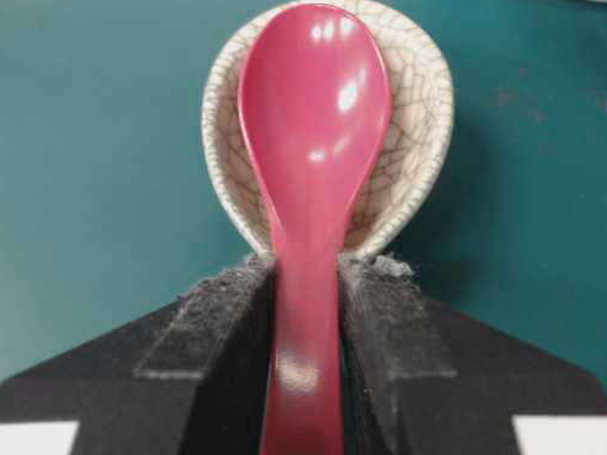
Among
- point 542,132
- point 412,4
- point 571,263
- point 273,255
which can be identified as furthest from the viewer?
point 412,4

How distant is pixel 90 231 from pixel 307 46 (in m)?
0.076

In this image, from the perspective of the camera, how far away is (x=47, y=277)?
0.203 meters

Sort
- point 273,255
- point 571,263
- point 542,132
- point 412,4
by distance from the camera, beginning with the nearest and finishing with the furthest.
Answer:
point 273,255 < point 571,263 < point 542,132 < point 412,4

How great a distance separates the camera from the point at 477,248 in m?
0.205

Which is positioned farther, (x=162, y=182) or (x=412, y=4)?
(x=412, y=4)

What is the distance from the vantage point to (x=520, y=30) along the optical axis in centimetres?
25.4

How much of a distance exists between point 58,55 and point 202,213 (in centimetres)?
8.1

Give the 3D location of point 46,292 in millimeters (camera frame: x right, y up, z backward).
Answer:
(-65, -16, -201)

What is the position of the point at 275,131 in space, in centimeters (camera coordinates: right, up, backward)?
(-0.7, 2.4, -19.7)

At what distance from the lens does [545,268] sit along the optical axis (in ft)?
0.659

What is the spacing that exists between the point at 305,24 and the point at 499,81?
0.225ft

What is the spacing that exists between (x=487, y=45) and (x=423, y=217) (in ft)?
0.236

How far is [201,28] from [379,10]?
67mm

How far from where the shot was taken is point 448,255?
20.4 cm

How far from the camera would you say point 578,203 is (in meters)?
0.213

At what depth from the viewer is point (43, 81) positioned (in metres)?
0.246

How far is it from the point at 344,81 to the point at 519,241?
6.2 cm

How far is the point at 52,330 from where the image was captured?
0.194 meters

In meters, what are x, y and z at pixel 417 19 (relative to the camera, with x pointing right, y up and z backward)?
(0.037, 0.068, -0.258)

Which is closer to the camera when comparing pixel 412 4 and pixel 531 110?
pixel 531 110

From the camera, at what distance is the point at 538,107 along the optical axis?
0.234 metres

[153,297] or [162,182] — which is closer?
[153,297]
